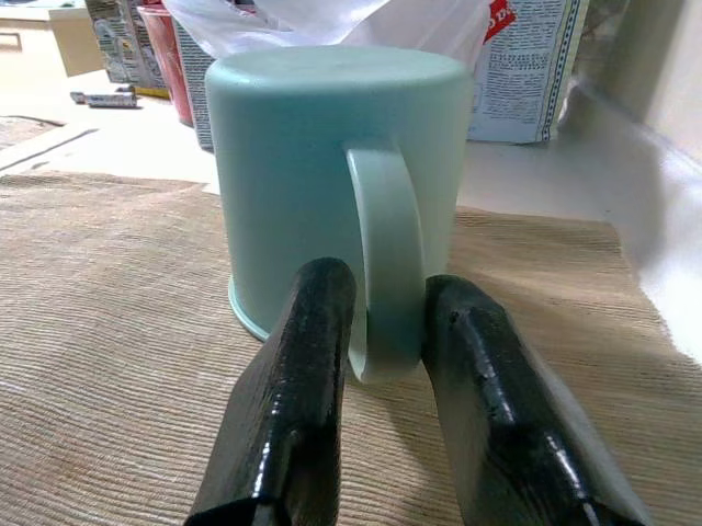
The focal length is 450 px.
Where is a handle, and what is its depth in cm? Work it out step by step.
Location: (388, 353)
Edges: (383, 141), (388, 379)
Apparent span = sqrt((388 - 383)**2 + (379 - 141)**2) = 238 px
Actual span ~ 5.6 cm
Distance = focal length * actual span / apparent span = 450 * 5.6 / 238 = 10.6 cm
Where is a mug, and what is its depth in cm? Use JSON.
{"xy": [340, 139], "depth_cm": 10.6}
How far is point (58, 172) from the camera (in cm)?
26.9
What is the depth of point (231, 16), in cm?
21.6
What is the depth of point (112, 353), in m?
0.14
